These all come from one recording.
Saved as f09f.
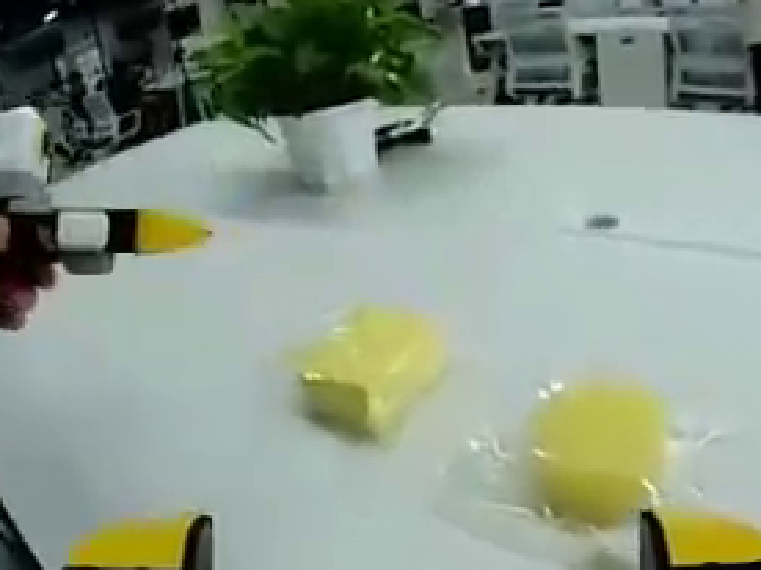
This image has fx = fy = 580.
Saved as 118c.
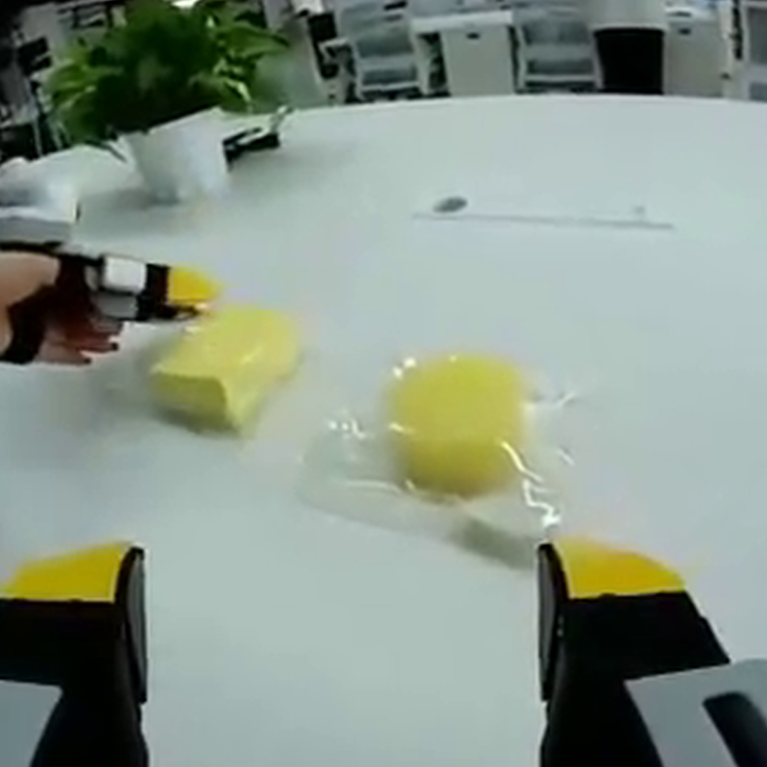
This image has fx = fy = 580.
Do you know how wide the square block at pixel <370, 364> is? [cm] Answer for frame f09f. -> ~10.3 centimetres
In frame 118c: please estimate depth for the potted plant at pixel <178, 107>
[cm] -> ~78.8 centimetres
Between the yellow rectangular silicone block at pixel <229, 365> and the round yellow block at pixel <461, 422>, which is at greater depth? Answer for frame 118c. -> the yellow rectangular silicone block
